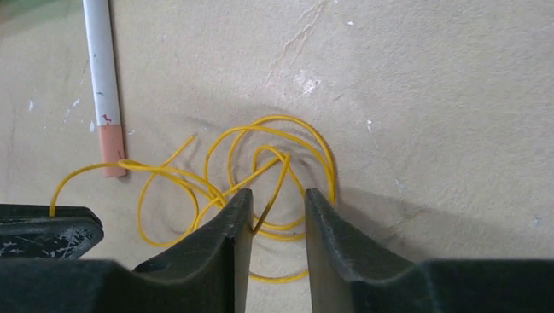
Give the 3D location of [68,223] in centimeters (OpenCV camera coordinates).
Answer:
(-8.9, 2.9, 15.9)

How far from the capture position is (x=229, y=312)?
0.278 ft

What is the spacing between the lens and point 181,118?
20.0 centimetres

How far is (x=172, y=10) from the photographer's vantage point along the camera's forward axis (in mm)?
197

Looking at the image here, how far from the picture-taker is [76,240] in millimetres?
163

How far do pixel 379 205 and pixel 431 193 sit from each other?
0.82 inches

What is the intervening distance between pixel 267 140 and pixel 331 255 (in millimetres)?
100

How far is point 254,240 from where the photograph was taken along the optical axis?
183mm

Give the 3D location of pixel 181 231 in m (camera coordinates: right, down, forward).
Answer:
(-0.053, 0.042, 0.206)

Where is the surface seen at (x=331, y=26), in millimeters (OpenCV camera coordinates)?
(23, -55, 155)

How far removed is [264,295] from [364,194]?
0.074m

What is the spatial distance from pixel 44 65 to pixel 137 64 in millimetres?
94

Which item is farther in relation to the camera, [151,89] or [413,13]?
[151,89]

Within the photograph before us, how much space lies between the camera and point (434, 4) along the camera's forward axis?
0.135m

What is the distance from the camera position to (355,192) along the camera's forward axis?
0.509 feet

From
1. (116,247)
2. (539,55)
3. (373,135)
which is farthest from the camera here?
(116,247)

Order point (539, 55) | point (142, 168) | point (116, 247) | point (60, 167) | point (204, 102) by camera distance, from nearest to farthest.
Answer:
point (539, 55) → point (204, 102) → point (142, 168) → point (116, 247) → point (60, 167)

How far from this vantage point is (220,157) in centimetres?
18.9

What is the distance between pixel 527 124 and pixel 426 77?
38 millimetres

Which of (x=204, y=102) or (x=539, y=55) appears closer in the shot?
(x=539, y=55)

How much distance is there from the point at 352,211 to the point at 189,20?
4.99 inches

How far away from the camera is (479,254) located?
13.4 centimetres

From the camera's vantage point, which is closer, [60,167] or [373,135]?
[373,135]
